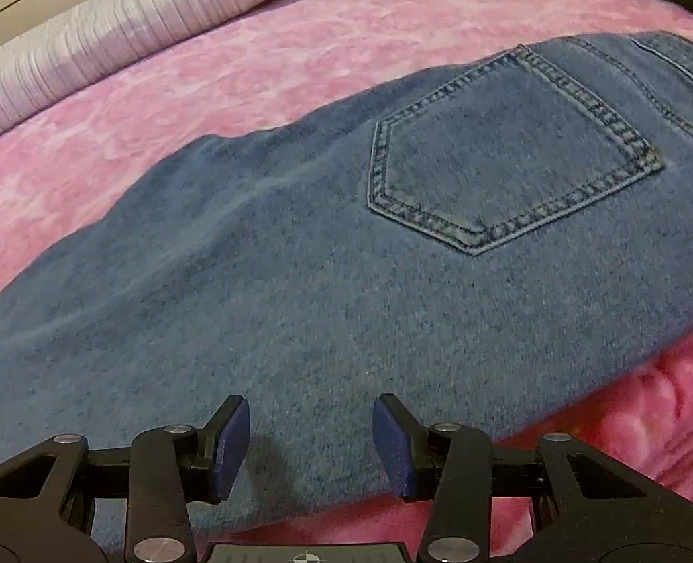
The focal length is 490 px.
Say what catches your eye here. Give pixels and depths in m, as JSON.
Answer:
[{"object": "rolled grey duvet", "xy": [147, 3], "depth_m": 0.682}, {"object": "pink floral bed", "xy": [241, 43], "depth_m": 0.620}]

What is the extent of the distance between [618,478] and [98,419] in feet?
0.626

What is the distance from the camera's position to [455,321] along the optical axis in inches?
6.89

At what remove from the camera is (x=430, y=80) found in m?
0.274

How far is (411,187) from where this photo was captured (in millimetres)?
228

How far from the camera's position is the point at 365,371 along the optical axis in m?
0.173

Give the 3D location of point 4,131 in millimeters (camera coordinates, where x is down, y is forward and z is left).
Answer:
(-262, 672, 580)

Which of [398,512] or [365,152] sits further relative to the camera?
[365,152]

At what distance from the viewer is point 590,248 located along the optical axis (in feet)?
0.576

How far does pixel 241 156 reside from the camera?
0.298m

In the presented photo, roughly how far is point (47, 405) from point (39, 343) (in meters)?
0.048

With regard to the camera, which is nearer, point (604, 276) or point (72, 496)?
point (72, 496)

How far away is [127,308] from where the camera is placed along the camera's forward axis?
0.228 meters

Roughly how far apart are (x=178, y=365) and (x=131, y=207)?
0.477ft

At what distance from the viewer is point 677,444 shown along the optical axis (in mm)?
147

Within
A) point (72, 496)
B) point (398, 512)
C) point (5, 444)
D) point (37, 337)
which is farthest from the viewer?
point (37, 337)

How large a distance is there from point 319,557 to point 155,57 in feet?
2.675

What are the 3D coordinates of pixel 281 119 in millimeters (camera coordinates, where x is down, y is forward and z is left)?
(-134, 392, 52)
